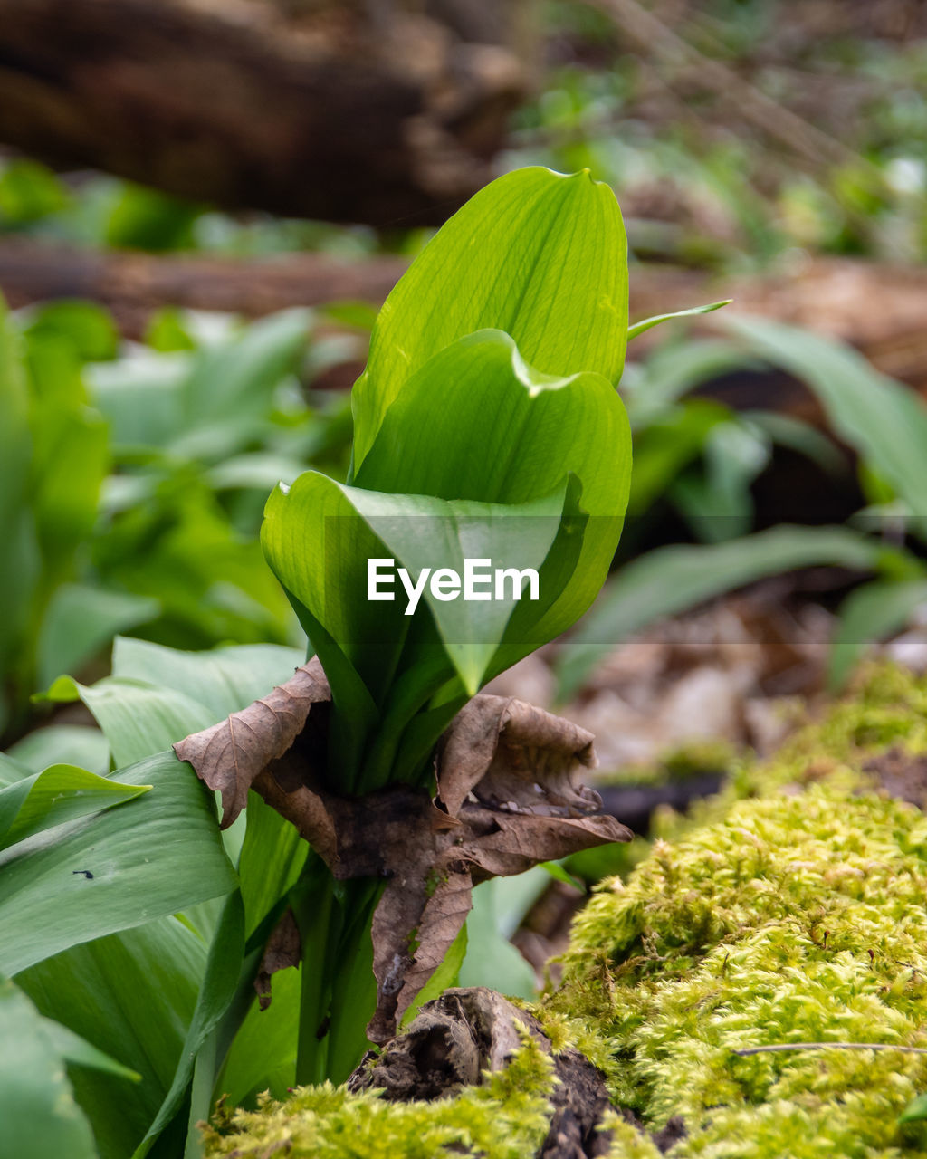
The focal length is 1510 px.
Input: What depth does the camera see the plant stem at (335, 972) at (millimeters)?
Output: 272 millimeters
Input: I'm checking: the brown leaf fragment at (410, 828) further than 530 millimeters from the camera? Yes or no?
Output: no
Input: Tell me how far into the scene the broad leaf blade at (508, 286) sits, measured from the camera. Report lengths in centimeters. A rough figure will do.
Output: 26 centimeters
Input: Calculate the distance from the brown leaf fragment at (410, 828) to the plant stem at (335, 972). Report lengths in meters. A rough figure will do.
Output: 0.03 meters
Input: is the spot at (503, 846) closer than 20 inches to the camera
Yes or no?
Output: yes
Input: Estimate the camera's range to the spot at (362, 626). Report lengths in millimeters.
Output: 255 millimeters
